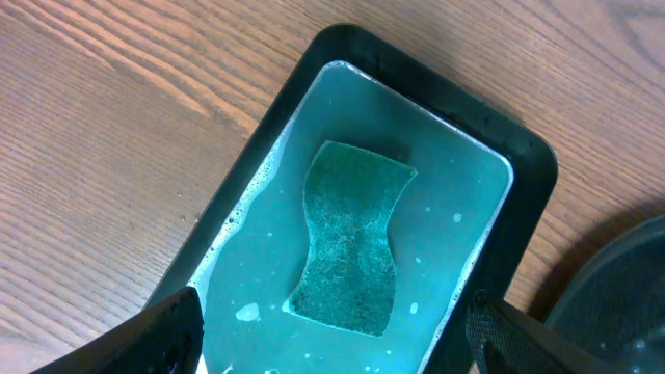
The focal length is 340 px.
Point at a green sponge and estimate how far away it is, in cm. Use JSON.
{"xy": [353, 239], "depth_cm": 21.2}
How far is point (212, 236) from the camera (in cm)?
22.3
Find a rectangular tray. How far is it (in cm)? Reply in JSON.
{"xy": [520, 171], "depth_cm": 25.2}
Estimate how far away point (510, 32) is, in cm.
27.9
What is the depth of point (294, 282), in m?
0.232
